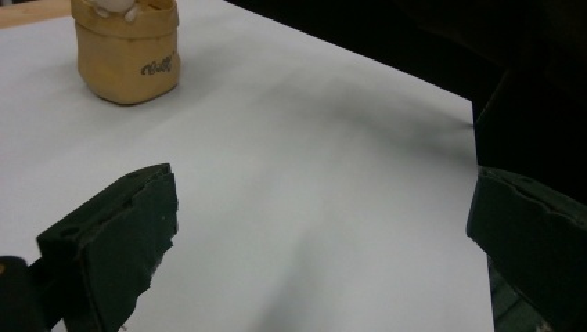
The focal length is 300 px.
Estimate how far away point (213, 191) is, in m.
0.22
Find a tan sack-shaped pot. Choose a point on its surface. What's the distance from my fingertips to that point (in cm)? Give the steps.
Where the fingertips would meet: at (319, 186), depth: about 11.4 cm
Tan sack-shaped pot: at (128, 50), depth: about 23.3 cm
Forward = object depth - fingertip depth = 23.3 - 11.4 = 11.9 cm
Right of the fingertips: about -13.9 cm
Down from the fingertips: about -9.8 cm
Distance = sqrt(forward^2 + right^2 + down^2) = sqrt(11.9^2 + (-13.9)^2 + (-9.8)^2) = 20.8 cm
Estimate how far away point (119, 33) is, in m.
0.22
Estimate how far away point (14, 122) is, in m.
0.22
